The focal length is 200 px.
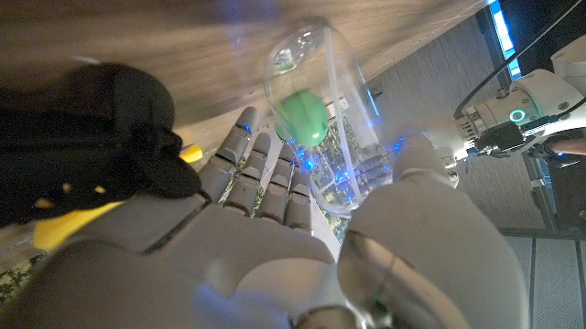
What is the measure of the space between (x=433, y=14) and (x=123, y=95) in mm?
343

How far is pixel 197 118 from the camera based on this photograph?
159mm

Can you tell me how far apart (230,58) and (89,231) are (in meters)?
0.09

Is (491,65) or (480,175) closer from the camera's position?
(491,65)

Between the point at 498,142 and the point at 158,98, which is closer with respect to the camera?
the point at 158,98

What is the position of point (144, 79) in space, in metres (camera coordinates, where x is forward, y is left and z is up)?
(0.075, 0.056, 0.031)

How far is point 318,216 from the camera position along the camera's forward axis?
29.98 inches

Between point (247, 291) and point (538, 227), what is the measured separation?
240.0cm

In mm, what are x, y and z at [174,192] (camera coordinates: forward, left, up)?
(72, 43, -7)

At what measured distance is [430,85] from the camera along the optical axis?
1600 mm

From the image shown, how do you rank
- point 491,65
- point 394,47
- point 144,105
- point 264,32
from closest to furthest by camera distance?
1. point 144,105
2. point 264,32
3. point 394,47
4. point 491,65

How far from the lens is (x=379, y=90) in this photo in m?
1.89

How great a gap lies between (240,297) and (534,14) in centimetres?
198.6

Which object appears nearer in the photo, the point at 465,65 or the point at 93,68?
the point at 93,68

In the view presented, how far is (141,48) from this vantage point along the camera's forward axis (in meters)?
0.07

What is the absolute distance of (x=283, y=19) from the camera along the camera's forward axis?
96 millimetres

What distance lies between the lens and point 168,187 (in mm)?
72

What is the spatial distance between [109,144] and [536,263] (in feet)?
7.35

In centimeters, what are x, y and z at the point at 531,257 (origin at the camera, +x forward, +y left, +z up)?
(144.9, -166.2, -55.9)

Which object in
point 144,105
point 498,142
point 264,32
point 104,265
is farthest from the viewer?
point 498,142

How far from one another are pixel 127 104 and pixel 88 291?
0.05 metres

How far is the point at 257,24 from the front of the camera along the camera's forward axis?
3.51 inches

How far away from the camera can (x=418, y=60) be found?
1.59 meters
